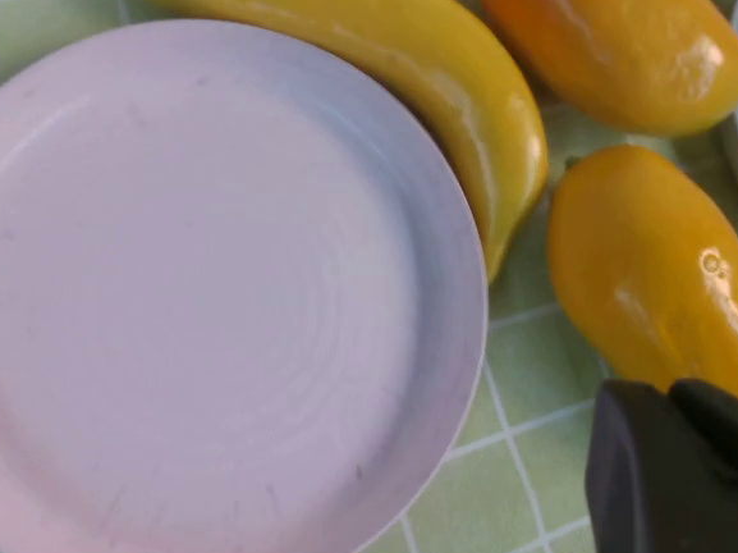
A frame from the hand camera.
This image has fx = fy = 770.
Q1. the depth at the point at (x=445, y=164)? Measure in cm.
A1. 28 centimeters

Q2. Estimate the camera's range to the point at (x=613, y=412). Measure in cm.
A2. 10 centimeters

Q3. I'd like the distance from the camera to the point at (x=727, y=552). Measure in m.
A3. 0.07 meters

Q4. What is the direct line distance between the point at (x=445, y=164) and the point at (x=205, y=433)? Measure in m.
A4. 0.12 meters

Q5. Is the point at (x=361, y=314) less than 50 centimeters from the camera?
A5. yes

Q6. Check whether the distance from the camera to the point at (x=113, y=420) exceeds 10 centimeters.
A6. yes

